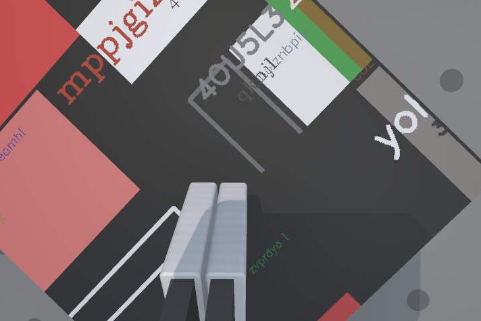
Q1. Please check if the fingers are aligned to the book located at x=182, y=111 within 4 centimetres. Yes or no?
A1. yes

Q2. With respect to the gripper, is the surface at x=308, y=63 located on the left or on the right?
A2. right

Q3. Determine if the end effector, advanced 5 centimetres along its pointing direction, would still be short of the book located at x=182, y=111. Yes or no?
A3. no

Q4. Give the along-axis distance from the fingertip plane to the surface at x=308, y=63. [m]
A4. roughly 0.04 metres

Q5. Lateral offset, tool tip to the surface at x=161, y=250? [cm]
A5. left 3 centimetres

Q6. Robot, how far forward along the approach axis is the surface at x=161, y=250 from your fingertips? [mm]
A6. roughly 6 millimetres

